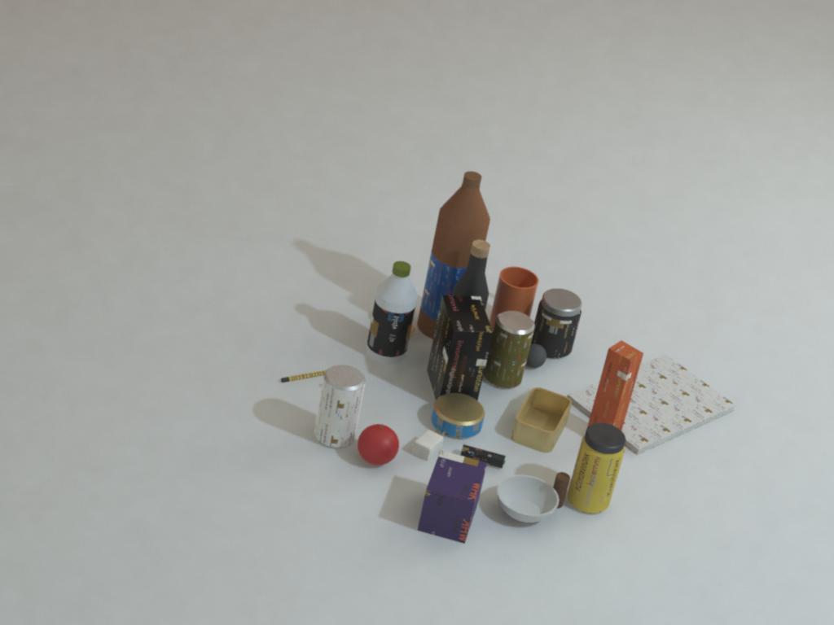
Prompt: Estimate the distance between the camera and the tray at column 541, row 420.
Response: around 3.09 m

Prompt: Give me the direct distance from the jar at column 596, row 468 to the book at column 662, row 404.
Response: around 0.35 m

Prompt: how far apart the tray at column 541, row 420 and the mug at column 514, row 292
Response: around 0.25 m

Prompt: What depth would a depth sensor at the camera report for the mug at column 514, row 292?
Response: around 3.22 m

Prompt: What's the extra depth of the spot at pixel column 779, row 339 beyond the spot at pixel column 580, row 457?
Response: around 0.55 m

Prompt: How far off is the spot at pixel column 779, row 339 from the spot at pixel column 102, row 204?
Response: around 1.27 m

